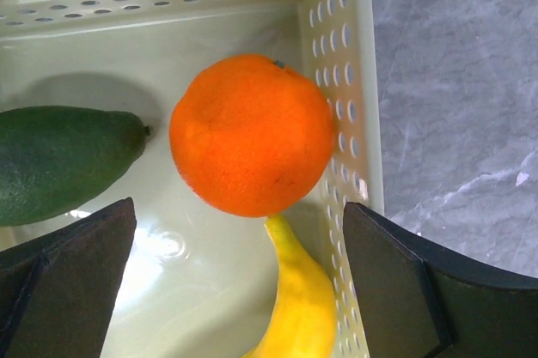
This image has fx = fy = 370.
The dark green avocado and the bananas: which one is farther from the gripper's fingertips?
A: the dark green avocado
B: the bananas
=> A
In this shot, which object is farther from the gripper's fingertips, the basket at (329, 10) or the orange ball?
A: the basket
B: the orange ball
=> A
